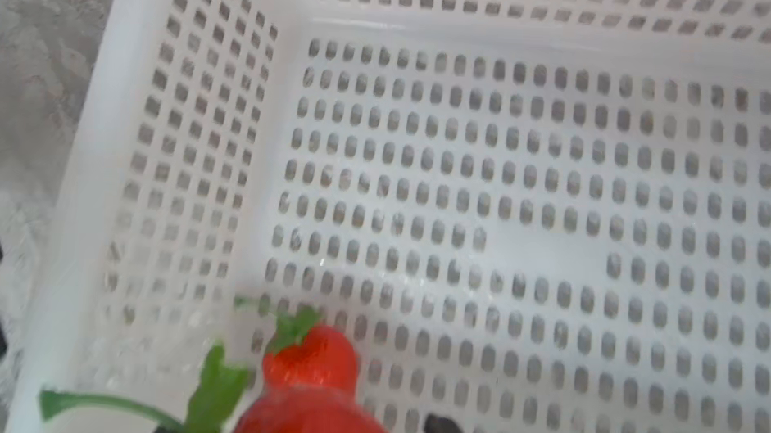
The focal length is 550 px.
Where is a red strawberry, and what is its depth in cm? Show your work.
Pixel: (310, 358)
Endpoints: (269, 345), (357, 354)
Span in pixels = √((357 − 269)² + (354 − 345)²) = 88 px
Physical span ≈ 3.7 cm
Depth = focal length × physical span / span in pixels = 550 × 3.7 / 88 = 23.1 cm
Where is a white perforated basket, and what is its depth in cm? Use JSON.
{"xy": [648, 98], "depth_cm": 26.3}
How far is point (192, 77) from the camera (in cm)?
23.2
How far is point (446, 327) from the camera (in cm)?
25.6
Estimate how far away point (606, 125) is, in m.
0.27
